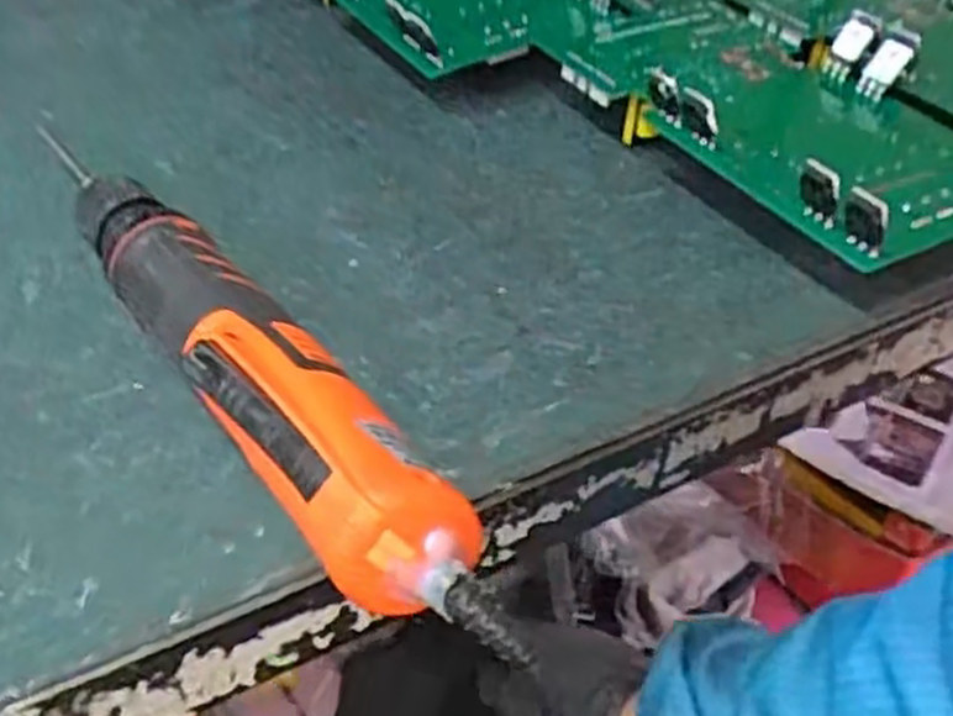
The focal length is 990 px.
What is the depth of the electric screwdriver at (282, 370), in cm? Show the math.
Opposite edges: (42, 137), (532, 656)
Physical size across the line of sight ≈ 24.5 cm
Size in pixels = √((532 - 42)² + (656 - 137)²) = 714 px
Depth = focal length × physical size / size in pixels = 990 × 24.5 / 714 = 34.0 cm
